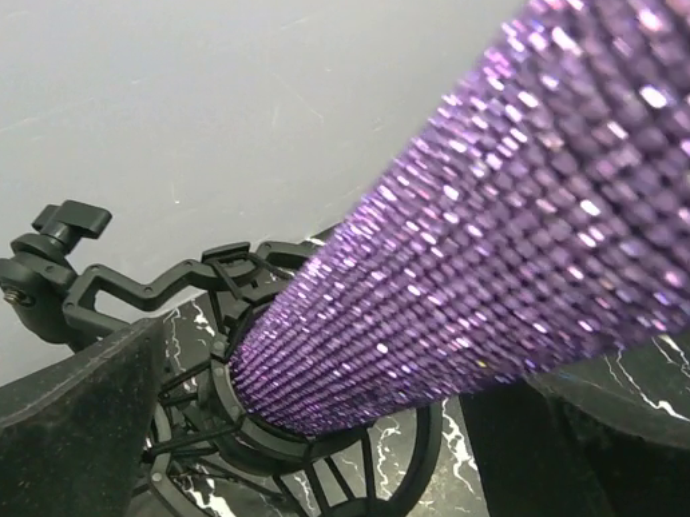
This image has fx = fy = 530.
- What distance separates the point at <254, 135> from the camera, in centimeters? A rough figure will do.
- It's about 40cm away.
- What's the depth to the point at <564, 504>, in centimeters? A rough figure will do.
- It's about 9cm away.
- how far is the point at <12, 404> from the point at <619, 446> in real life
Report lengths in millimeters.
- roughly 92mm
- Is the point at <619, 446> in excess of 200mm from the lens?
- No
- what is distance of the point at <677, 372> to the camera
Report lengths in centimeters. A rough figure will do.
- The camera is 50cm from the point at <677, 372>.
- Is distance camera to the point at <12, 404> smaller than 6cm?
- No
